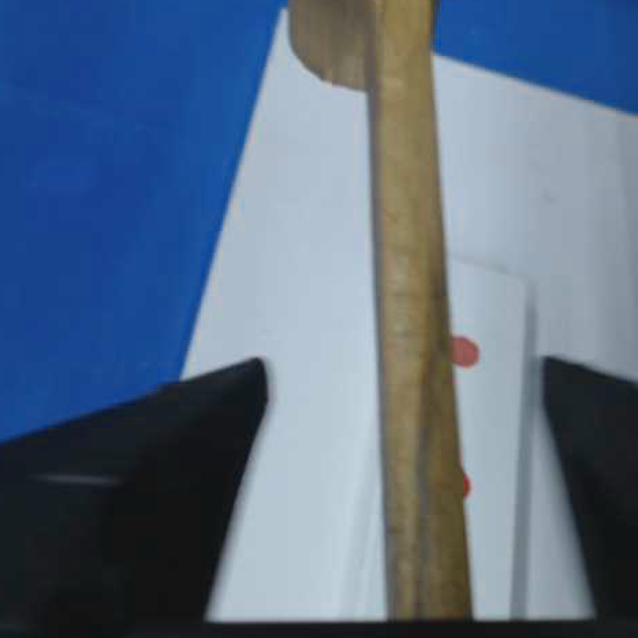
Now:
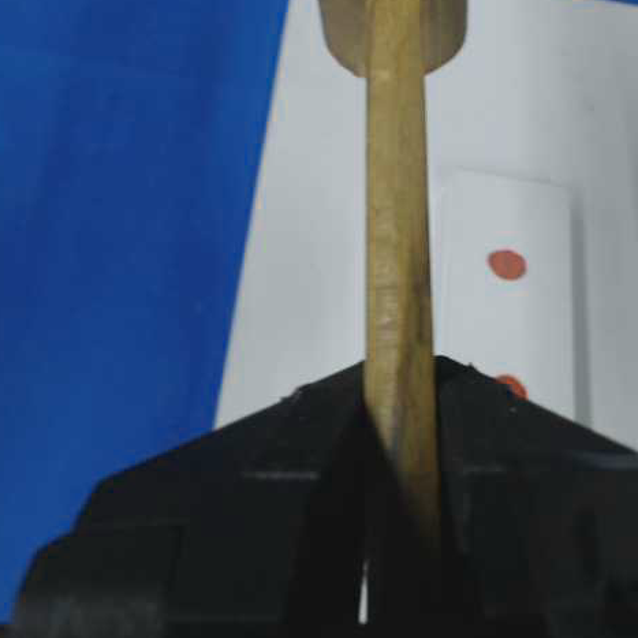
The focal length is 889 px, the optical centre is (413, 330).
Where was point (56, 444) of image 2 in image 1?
out of view
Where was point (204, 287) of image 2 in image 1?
[153, 344]
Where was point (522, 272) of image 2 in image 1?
[475, 360]
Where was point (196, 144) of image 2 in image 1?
[159, 194]
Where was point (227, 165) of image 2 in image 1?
[189, 220]
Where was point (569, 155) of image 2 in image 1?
[527, 244]
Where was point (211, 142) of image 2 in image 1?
[174, 195]
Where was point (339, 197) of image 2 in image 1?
[299, 264]
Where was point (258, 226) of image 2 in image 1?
[215, 285]
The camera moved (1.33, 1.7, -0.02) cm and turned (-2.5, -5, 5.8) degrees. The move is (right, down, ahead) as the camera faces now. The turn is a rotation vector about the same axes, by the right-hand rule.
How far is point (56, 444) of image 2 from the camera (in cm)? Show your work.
In image 1: out of view, so can't triangulate
Depth by eye ≈ 33.3 cm
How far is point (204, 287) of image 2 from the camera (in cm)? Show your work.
In image 1: (153, 344)
Lens distortion: small
Without the rotation = (153, 344) rotated by (2.5, 5, -5.8) degrees = (236, 327)
Shift in y = 327 - 287 = 40 px
Pixels from centre = 327 - 330 = -3 px
Depth = (focal length × move down - pixels from centre × move ahead) / shift = (889 × 1.7 - (-3) × (-0.02)) / 40 = (1511.3 - 0.06) / 40 = 1511.24 / 40 = 37.8 cm
